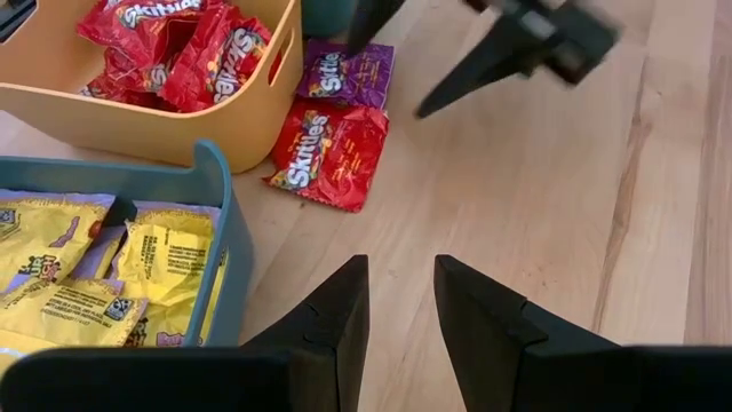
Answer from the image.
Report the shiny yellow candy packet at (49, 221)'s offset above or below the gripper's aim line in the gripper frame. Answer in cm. The gripper should go 2.6 centimetres down.
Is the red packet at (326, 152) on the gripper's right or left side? Left, judging by the image.
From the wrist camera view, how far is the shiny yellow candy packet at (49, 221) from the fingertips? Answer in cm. Estimated at 23.0 centimetres.
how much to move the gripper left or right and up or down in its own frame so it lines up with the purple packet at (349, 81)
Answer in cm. It's 2.6 centimetres to the left and 5.1 centimetres up.
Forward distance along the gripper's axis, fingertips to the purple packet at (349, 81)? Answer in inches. The purple packet at (349, 81) is 7.7 inches ahead.
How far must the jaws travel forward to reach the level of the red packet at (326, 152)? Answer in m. 0.153 metres or so.
